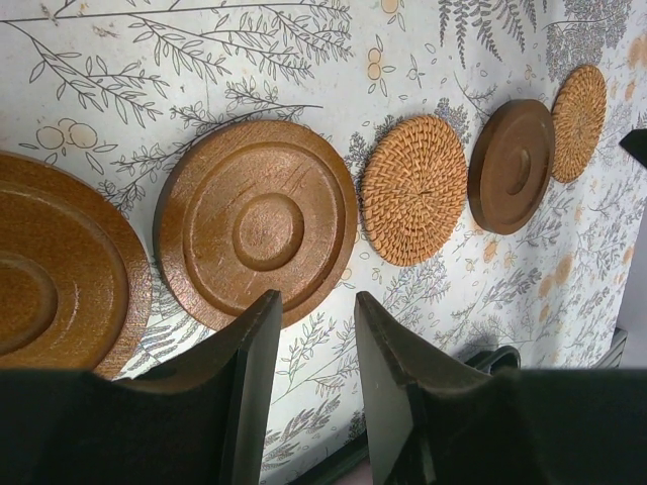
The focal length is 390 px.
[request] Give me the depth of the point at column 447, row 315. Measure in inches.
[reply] 13.1 inches.
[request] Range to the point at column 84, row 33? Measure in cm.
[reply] 13.9 centimetres.
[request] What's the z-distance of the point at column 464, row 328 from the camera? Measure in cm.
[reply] 35.6 centimetres.
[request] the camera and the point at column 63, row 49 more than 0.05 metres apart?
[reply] Yep.
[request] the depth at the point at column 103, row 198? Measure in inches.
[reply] 5.7 inches.
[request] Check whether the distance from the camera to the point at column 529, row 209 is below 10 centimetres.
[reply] Nope.
